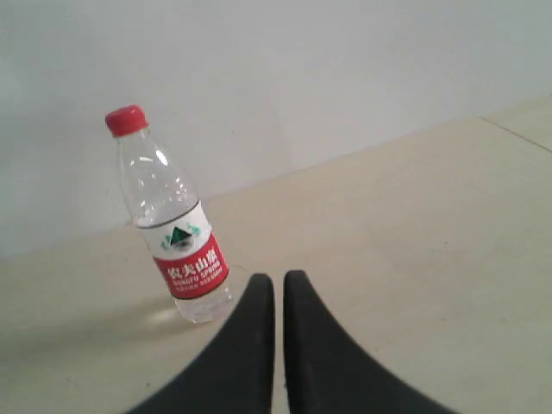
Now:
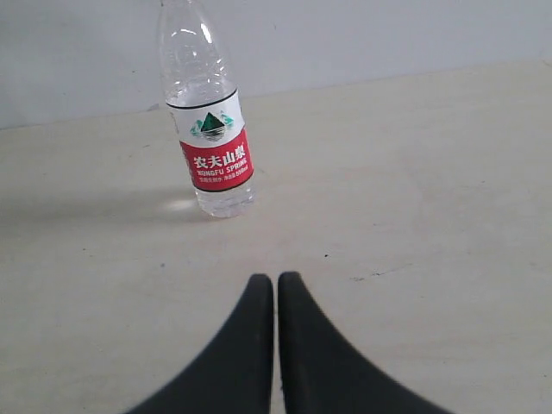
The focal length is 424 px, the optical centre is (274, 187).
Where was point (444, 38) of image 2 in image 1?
[385, 113]
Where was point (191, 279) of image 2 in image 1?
hidden
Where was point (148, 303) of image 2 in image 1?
out of view
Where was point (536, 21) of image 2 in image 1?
[463, 85]
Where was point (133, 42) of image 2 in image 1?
[101, 164]
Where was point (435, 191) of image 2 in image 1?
[402, 258]
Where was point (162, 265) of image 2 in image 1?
[149, 385]
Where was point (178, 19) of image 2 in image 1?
[135, 151]
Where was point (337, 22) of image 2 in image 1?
[287, 116]
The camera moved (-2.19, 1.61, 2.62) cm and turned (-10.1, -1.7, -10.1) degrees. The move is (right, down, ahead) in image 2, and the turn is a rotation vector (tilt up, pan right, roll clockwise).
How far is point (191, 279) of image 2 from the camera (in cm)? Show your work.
Same point in image 1: hidden, so can't triangulate
Estimated depth ≈ 37.4 cm
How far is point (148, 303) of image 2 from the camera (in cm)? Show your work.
Same point in image 1: out of view, so can't triangulate
Estimated depth ≈ 35.8 cm
